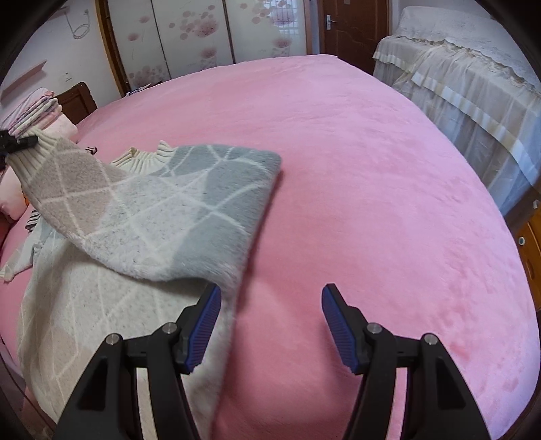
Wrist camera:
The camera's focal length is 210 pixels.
(1) Depth of pixel column 131, row 171 from the viewer? Reply in plain English.
Solution: The depth of pixel column 131, row 171 is 287 millimeters.
(2) When you look at this photo, can you tell me which of the two, pixel column 252, row 100 or pixel column 296, row 330, is positioned farther away from the camera that took it? Reply in plain English.
Solution: From the camera's viewpoint, the farther of pixel column 252, row 100 and pixel column 296, row 330 is pixel column 252, row 100.
(3) Tell me the distance between the camera and pixel column 383, row 124. Reply in plain English.
Solution: The distance between the lens and pixel column 383, row 124 is 297 millimeters.
(4) Please report the distance between the lens and pixel column 293, row 341. Reply in plain English.
Solution: The photo places pixel column 293, row 341 at a depth of 138 millimeters.
(5) From the viewpoint of this shot, is pixel column 340, row 263 under 110 millimeters away? Return a boolean.
Solution: false
(6) Between pixel column 252, row 100 and pixel column 293, row 341, how far is it? Reply in plain English.
Solution: distance from pixel column 293, row 341 to pixel column 252, row 100 is roughly 486 millimeters
(7) What is the distance between the camera and pixel column 206, row 255? Reply in plain English.
Solution: Looking through the camera, pixel column 206, row 255 is about 155 millimeters away.
(8) In three-dimensional space, how far apart are pixel column 296, row 330 and pixel column 383, row 124? Reply in plain English.
Solution: A string stretched from pixel column 296, row 330 to pixel column 383, row 124 would measure 359 millimeters.
